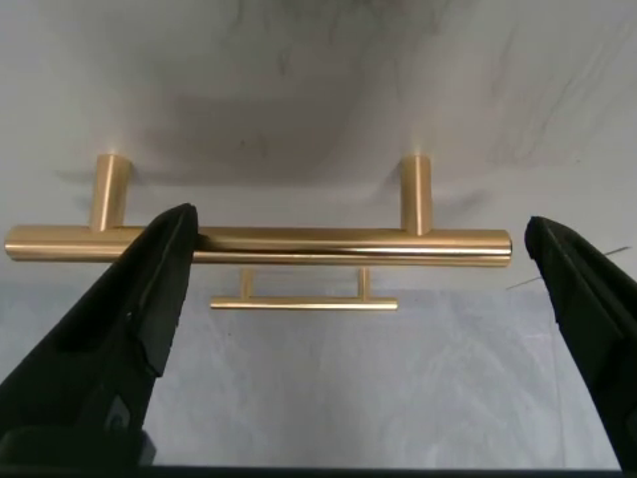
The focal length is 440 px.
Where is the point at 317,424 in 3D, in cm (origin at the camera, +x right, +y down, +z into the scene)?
(-0.1, 22.7, 53.0)

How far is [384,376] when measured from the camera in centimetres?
54.2

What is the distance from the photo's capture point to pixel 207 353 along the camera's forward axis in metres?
0.56

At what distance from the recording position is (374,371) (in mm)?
546

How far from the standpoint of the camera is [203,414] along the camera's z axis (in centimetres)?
54.3

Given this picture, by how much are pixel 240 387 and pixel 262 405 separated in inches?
1.39

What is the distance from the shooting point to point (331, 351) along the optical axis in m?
0.56

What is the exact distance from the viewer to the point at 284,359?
0.55 meters

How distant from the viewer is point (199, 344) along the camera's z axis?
56.2 cm

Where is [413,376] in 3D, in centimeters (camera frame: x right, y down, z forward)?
(11.9, 17.2, 53.8)

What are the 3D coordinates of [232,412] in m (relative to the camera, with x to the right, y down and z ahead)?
(-0.107, 0.217, 0.544)

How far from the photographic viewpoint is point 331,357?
557 millimetres

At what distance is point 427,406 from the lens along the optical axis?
519 mm

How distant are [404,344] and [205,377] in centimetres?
25.6
